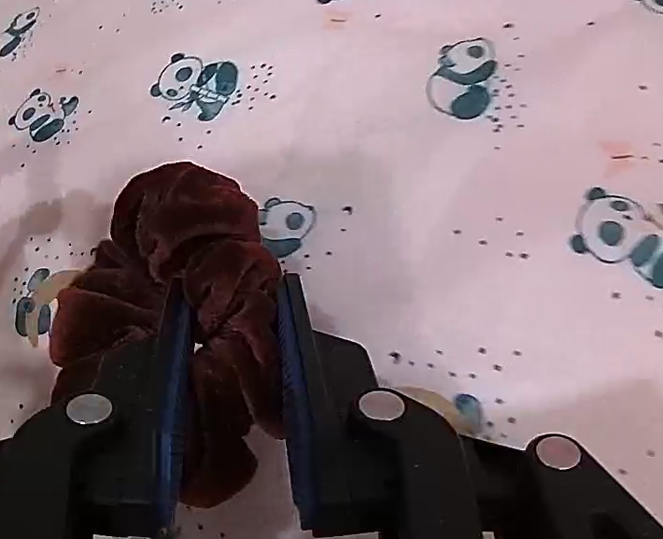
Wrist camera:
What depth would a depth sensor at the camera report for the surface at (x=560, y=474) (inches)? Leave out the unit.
2.9
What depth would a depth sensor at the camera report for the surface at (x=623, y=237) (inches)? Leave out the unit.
5.4
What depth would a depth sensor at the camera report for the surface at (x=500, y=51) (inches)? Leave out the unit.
6.7
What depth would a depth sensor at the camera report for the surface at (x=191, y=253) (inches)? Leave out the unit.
4.7
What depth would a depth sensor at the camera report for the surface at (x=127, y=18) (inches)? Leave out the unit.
8.8
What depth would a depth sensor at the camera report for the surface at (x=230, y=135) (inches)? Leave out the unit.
7.2
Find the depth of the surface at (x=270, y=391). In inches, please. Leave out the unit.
4.4
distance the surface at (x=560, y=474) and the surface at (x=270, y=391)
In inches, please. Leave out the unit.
2.3
